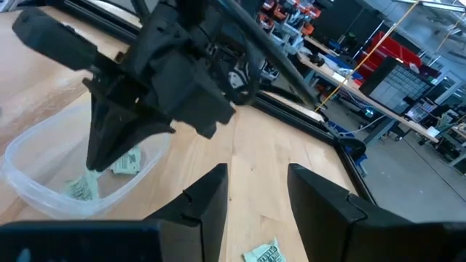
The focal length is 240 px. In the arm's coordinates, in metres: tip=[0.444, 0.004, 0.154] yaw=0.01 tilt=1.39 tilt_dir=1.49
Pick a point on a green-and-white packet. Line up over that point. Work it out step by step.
Green-and-white packet: at (269, 247)
Spot straight below the gripper: below the image
Error right in the image ≈ 0.115 m
Error up in the image ≈ 0.081 m
Image right, in the arm's axes = (cos(yaw), sin(yaw)) = (cos(0.01), sin(0.01)) = (1.000, 0.010)
Image up, in the arm's axes = (-sin(yaw), cos(yaw)) = (-0.010, 1.000)
Move = error right × image right + error up × image up = 0.115 × (1.000, 0.010) + 0.081 × (-0.010, 1.000) = (0.114, 0.082) m
New position = tip + move = (0.444, 0.004) + (0.114, 0.082) = (0.558, 0.086) m
Distance to move = √(0.114² + 0.082²) = 0.140 m
Already lined up (within 0.02 m)? 0.140 ≥ 0.02, so no
